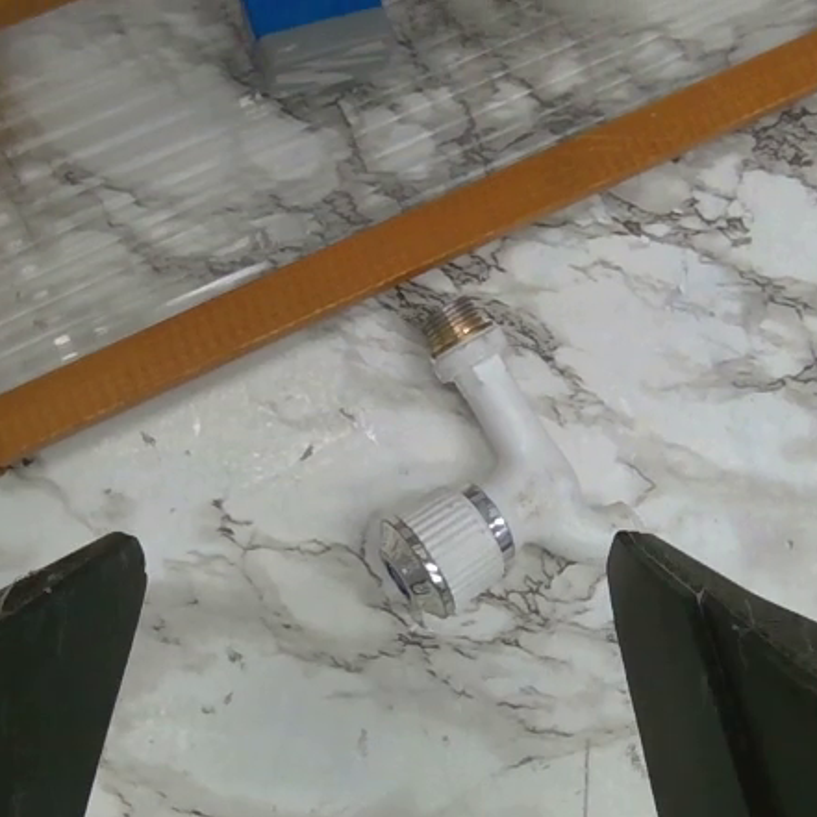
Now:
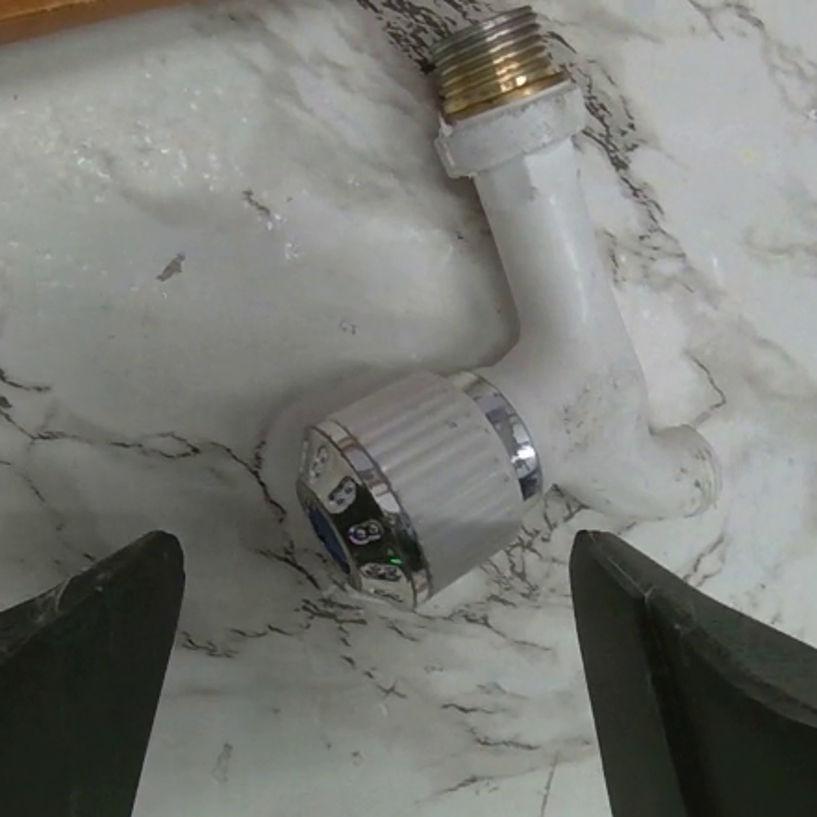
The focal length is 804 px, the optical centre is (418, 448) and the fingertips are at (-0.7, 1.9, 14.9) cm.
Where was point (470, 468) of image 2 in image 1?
[468, 534]
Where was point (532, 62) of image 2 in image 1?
[471, 320]
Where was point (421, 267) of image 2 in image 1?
[440, 433]
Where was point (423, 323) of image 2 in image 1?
[446, 464]
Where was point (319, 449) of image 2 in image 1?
[386, 531]
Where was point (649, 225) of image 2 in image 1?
[574, 388]
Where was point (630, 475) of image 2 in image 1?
[574, 530]
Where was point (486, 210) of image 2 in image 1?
[464, 397]
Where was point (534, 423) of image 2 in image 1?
[500, 503]
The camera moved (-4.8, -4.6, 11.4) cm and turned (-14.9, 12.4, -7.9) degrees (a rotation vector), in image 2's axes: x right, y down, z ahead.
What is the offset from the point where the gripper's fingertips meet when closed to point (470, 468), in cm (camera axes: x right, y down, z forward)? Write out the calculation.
In image 1: (468, 534)
Lens distortion: small
Without the rotation = (468, 534) rotated by (14.9, -12.4, 7.9) degrees = (294, 317)
Disparity in x = 294 − 470 = -176 px
Pixels from centre = 294 − 418 = -124 px
Depth = (focal length × move right − pixels from centre × move ahead) ÷ disparity = (804 × (-4.8) − (-124) × 11.4) ÷ (-176) = (-3859.2 − (-1413.6)) ÷ (-176) = -2445.6 ÷ (-176) = 13.9 cm
Right of the camera = (x − centre x) × depth ÷ focal length = (470 − 418) × 13.9 ÷ 804 = 0.9 cm
Down from the camera = (y − centre y) × depth ÷ focal length = (468 − 448) × 13.9 ÷ 804 = 0.3 cm
From the fingertips = (right, down, depth) − fingertips = (0.9, 0.3, 13.9) − (-0.7, 1.9, 14.9) = (1.6, -1.6, -1.0) cm
Between the fingers? maybe
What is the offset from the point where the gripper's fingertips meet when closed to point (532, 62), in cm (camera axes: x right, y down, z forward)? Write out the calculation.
In image 1: (471, 320)
Lens distortion: small
Without the rotation = (471, 320) rotated by (14.9, -12.4, 7.9) degrees = (327, 86)
Disparity in x = 327 − 532 = -205 px
Pixels from centre = 327 − 418 = -91 px
Depth = (focal length × move right − pixels from centre × move ahead) ÷ disparity = (804 × (-4.8) − (-91) × 11.4) ÷ (-205) = (-3859.2 − (-1037.4)) ÷ (-205) = -2821.8 ÷ (-205) = 13.8 cm
Right of the camera = (x − centre x) × depth ÷ focal length = (532 − 418) × 13.8 ÷ 804 = 2.0 cm
Down from the camera = (y − centre y) × depth ÷ focal length = (62 − 448) × 13.8 ÷ 804 = -6.6 cm
From the fingertips = (right, down, depth) − fingertips = (2.0, -6.6, 13.8) − (-0.7, 1.9, 14.9) = (2.7, -8.5, -1.1) cm
Between the fingers? no
